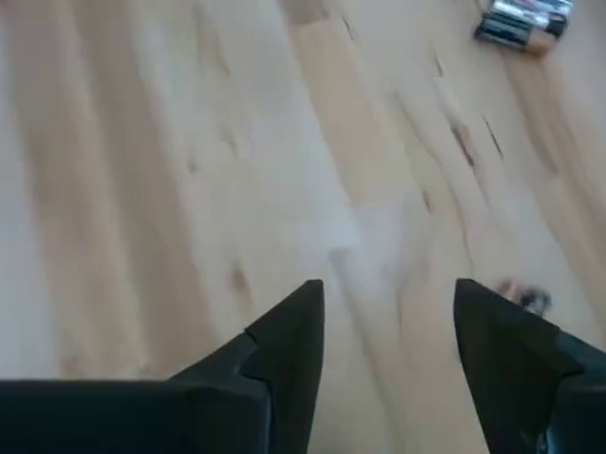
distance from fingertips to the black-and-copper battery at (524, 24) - 0.236 meters
